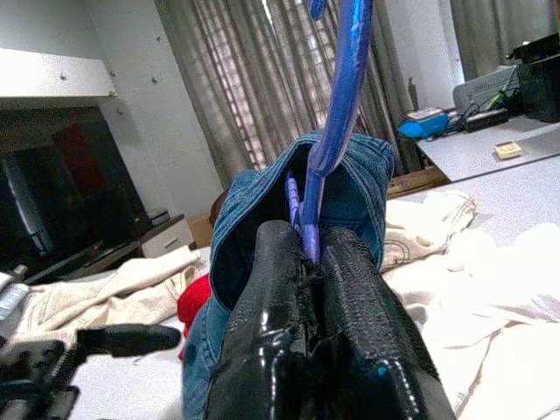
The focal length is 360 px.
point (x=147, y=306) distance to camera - 672 mm.
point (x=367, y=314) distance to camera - 61 mm.
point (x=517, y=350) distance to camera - 256 mm.
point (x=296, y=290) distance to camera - 67 mm.
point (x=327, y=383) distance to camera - 61 mm.
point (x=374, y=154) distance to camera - 169 mm.
